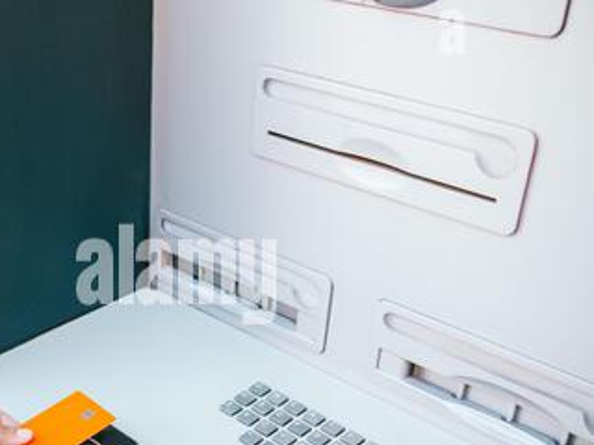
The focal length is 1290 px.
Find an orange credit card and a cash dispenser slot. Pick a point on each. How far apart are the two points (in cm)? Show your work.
Orange credit card: at (64, 429), depth ≈ 118.7 cm
Cash dispenser slot: at (398, 147), depth ≈ 114.8 cm
Difference in the image plane ≈ 39.4 cm
Depth difference = 118.7 - 114.8 = 3.9 cm
Distance = √(difference in the image plane² + depth difference²) = √(39.4² + 3.9²) = 39.6 cm
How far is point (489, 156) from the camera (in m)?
1.099
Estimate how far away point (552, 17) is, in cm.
102.2
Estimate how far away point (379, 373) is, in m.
1.242
